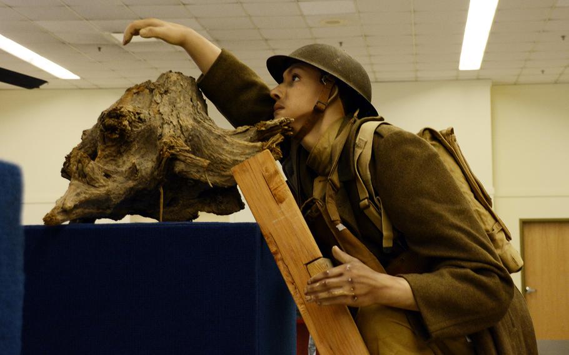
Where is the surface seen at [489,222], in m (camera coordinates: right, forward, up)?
(0.55, 1.81, -0.12)

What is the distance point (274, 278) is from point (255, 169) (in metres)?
0.34

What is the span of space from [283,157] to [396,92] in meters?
10.5

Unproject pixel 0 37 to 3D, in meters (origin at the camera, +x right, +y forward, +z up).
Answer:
(-4.15, 9.89, 2.05)

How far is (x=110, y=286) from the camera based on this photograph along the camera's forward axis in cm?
160

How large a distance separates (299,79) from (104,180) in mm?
656

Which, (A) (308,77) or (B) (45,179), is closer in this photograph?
(A) (308,77)

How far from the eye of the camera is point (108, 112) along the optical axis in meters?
1.83

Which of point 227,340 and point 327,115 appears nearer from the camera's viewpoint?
point 227,340

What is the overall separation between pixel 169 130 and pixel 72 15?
7693 mm

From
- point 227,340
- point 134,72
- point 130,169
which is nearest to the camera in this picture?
point 227,340

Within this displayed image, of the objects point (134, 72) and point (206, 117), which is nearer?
point (206, 117)

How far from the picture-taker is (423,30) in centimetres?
939

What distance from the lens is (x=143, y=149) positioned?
186cm

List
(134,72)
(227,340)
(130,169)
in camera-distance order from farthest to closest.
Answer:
1. (134,72)
2. (130,169)
3. (227,340)

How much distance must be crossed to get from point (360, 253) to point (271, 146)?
0.38 metres

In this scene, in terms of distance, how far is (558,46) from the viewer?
10.1 metres

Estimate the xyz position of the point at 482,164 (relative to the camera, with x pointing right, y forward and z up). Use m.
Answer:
(3.48, 11.89, 0.23)

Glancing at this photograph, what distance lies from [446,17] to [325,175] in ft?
24.7

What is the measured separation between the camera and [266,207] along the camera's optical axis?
5.22 feet

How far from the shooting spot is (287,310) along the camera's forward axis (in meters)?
1.95

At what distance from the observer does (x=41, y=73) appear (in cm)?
1191

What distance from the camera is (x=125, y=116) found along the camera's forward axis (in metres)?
1.81
